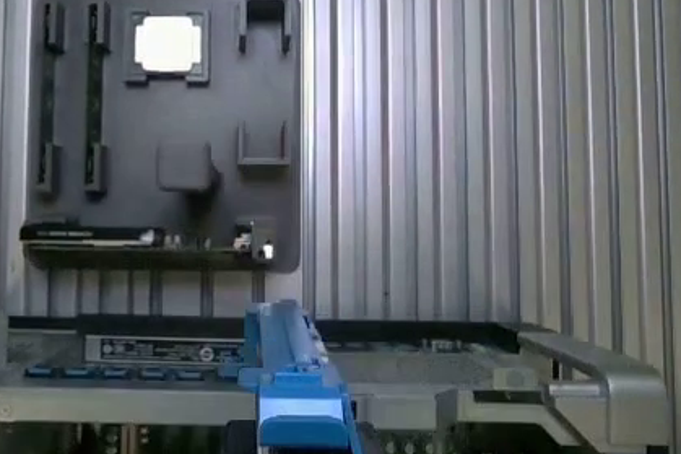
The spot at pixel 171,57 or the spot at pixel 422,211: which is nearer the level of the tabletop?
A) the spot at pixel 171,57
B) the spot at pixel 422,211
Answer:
B
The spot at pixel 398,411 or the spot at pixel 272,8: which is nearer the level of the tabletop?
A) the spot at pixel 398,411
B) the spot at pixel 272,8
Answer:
B
